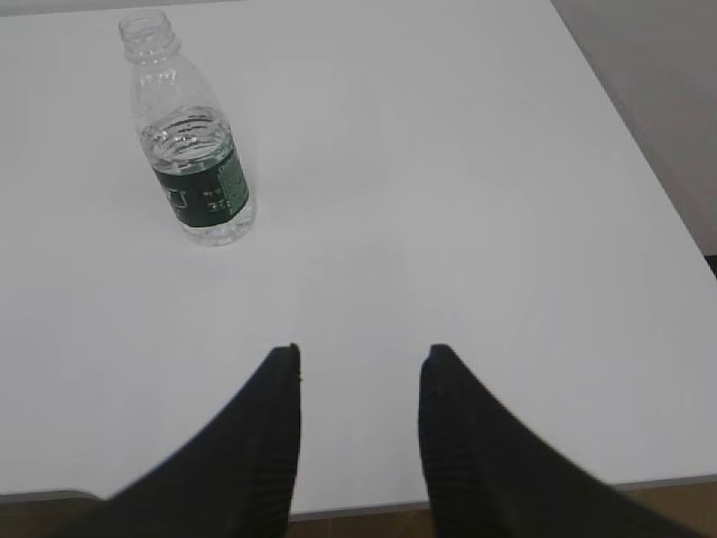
- the bottle at pixel <192, 139> distance from lens: 36.4 cm
- nearer to lens (the point at <360, 432> / the point at <163, 202>): the point at <360, 432>
- deeper of the point at <96, 337> and the point at <532, 462>: the point at <96, 337>
- camera depth of the point at <605, 240>: 43.0 cm
- estimated depth of the point at <341, 438>: 33.5 cm
- the point at <341, 438> ↔ the bottle at pixel <192, 139> distance: 21.4 cm
- camera depth of the point at <214, 146>: 37.3 cm
